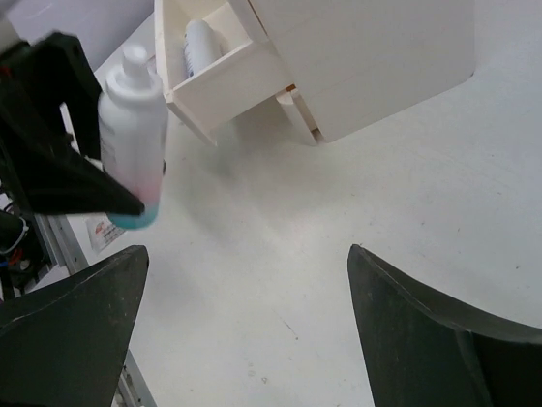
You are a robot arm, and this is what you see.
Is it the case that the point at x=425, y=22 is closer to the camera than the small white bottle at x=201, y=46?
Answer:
Yes.
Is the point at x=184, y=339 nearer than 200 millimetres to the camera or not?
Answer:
No.
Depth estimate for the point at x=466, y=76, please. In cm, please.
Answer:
40.1 centimetres.
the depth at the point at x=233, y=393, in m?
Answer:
0.351 metres.
